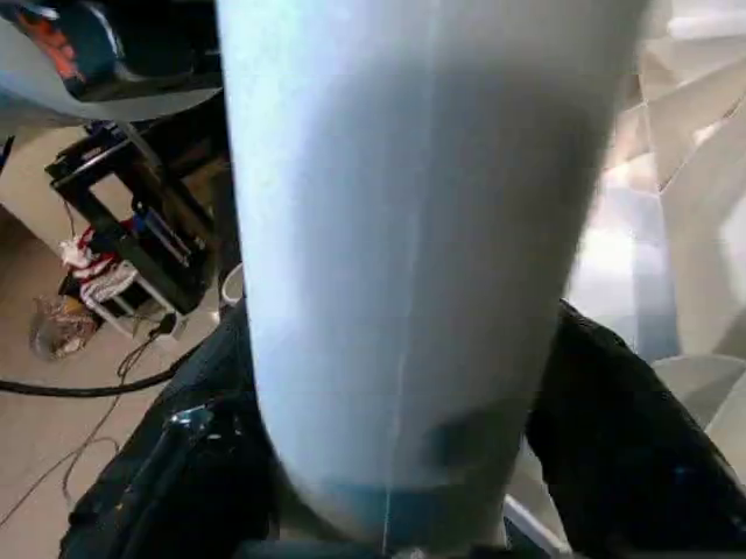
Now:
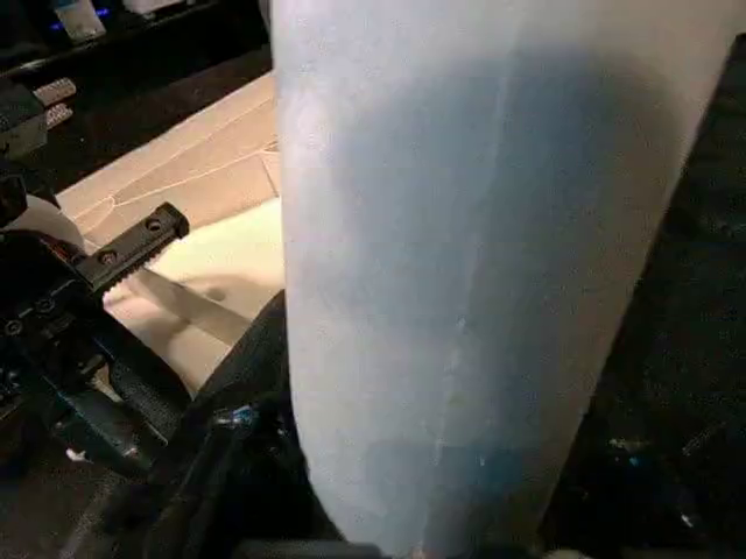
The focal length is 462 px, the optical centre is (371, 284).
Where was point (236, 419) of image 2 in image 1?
on the gripper
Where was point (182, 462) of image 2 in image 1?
on the gripper
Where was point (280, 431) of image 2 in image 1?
on the gripper
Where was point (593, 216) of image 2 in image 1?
moved
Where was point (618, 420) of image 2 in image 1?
on the gripper
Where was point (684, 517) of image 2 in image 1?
on the gripper
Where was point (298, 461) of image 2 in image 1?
on the gripper
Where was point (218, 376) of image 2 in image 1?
on the gripper
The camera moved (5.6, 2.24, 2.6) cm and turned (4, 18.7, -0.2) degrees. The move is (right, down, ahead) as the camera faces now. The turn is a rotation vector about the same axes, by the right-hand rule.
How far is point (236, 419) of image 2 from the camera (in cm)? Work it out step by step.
Same point in image 1: it moves with the camera, so can't triangulate
Depth ≈ 6.6 cm
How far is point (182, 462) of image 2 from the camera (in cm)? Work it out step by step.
Same point in image 1: it moves with the camera, so can't triangulate
Depth ≈ 6.1 cm
